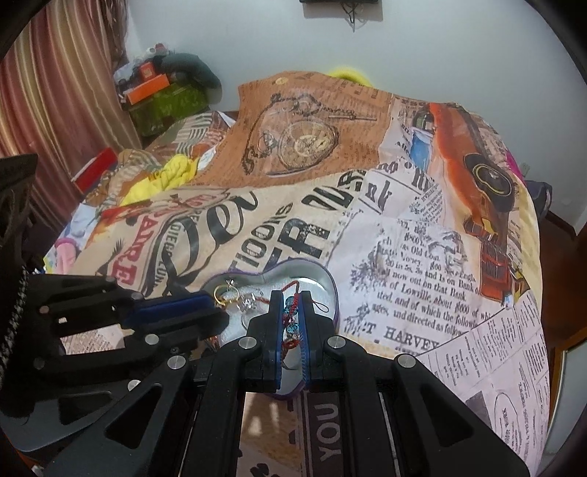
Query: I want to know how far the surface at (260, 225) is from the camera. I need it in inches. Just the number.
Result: 9
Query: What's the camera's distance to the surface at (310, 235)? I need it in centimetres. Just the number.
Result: 20
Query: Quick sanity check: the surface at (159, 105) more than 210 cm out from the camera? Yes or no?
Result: No
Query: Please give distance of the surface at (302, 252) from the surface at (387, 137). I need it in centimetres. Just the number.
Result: 31
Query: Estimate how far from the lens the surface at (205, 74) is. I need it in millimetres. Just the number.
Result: 1130
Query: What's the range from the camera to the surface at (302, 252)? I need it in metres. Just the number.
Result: 0.20
